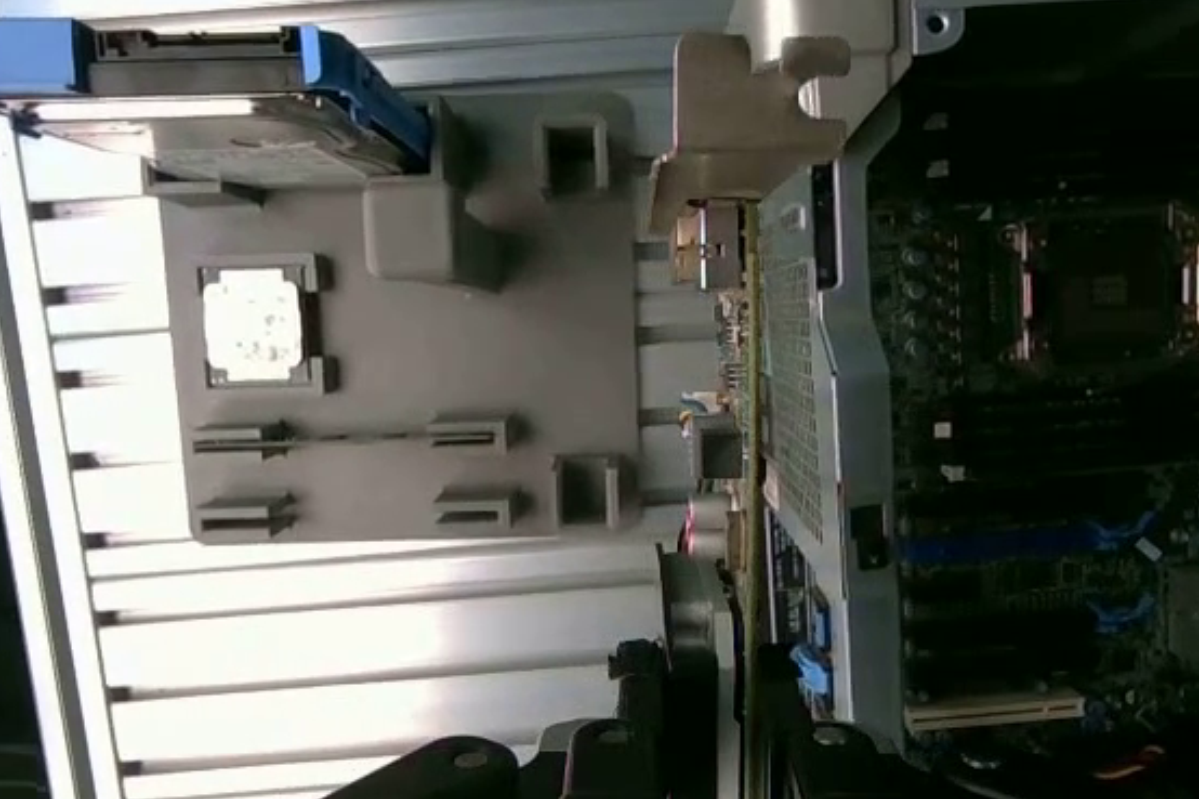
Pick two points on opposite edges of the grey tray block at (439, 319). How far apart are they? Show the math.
True span ≈ 21.8 cm
Edges: (173, 333), (635, 309)
Span in pixels = √((635 − 173)² + (333 − 309)²) = 463 px
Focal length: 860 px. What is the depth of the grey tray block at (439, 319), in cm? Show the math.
Distance = focal length × true span / span in pixels = 860 × 21.8 / 463 = 40.5 cm
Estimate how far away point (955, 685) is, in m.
0.415
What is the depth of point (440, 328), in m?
0.403
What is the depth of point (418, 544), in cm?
42.2
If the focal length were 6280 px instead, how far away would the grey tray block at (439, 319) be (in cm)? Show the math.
Distance = focal length × true span / span in pixels = 6280 × 21.8 / 463 = 295.7 cm
